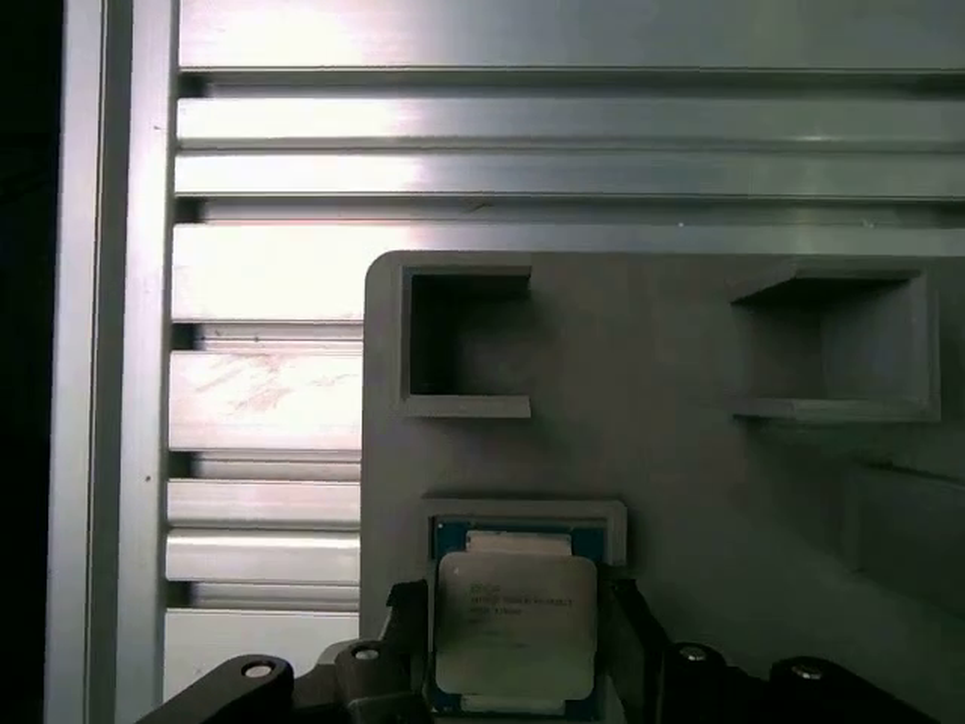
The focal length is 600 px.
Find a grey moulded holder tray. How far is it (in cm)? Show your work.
Position in the image: (839, 335)
Opposite edges: (741, 341), (938, 341)
Size in pixels = 938 - 741 = 197 px
Actual size: about 4.9 cm
Distance = focal length * actual size / size in pixels = 600 * 4.9 / 197 = 14.9 cm
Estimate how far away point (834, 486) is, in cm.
17.4
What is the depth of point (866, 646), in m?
0.172
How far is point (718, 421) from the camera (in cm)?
17.5
